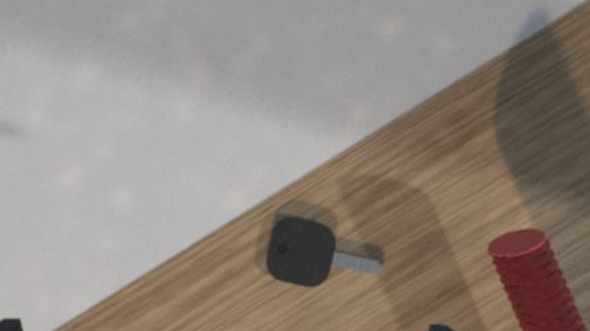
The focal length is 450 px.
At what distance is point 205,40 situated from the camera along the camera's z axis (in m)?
0.176

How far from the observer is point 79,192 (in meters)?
0.177

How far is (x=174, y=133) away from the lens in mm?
177

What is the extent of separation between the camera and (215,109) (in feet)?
0.582

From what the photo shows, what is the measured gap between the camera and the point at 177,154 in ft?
0.583

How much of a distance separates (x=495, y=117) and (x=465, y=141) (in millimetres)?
15

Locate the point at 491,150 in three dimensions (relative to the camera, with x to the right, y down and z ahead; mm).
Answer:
(79, -6, 183)

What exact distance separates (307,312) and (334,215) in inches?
1.64

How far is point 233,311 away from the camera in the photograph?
0.596 ft

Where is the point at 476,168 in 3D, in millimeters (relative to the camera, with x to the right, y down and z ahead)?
(73, 1, 184)

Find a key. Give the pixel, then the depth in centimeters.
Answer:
[310,253], 17.9 centimeters

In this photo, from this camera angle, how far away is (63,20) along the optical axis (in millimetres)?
173

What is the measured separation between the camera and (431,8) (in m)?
0.180
